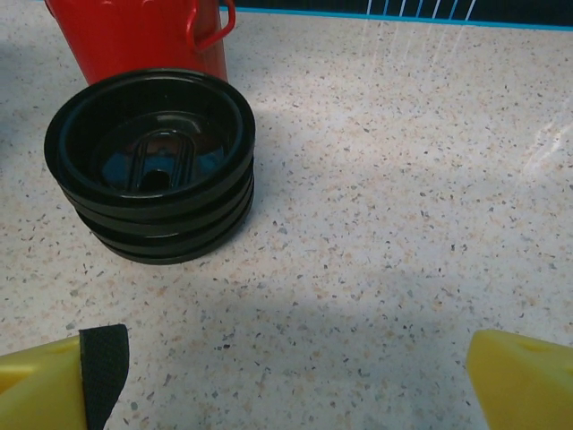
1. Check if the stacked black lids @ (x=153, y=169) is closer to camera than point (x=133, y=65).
yes
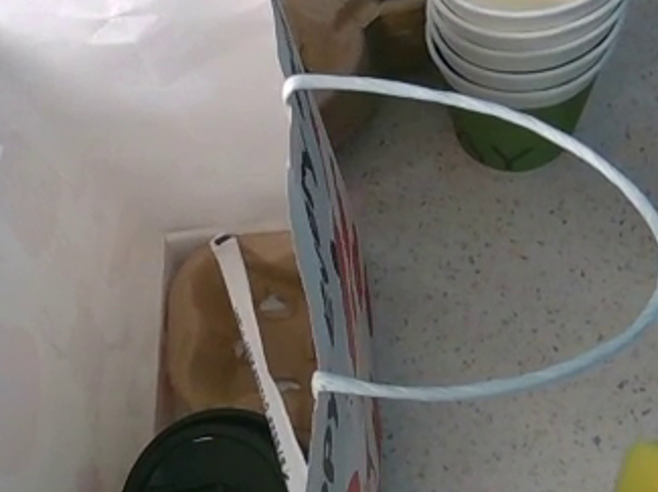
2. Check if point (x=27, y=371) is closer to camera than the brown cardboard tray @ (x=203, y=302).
yes
